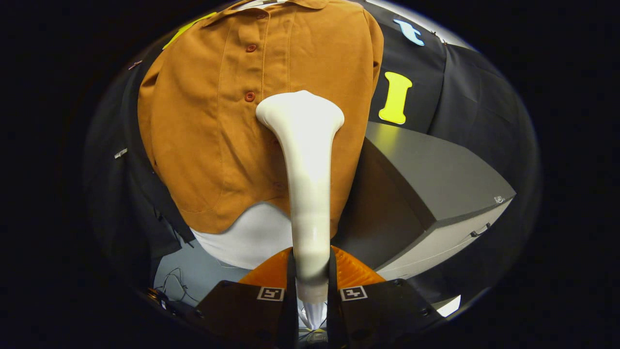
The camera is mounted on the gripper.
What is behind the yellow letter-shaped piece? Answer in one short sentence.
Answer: There is a dark, black surface behind it.
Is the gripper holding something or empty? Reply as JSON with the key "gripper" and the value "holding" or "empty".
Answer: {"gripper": "holding"}
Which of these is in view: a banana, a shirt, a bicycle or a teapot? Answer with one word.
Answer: Shirt
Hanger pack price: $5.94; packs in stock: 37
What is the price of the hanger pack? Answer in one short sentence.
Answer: The hanger pack costs $5.94.
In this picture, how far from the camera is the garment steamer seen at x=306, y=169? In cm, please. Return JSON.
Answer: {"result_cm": 12.5}
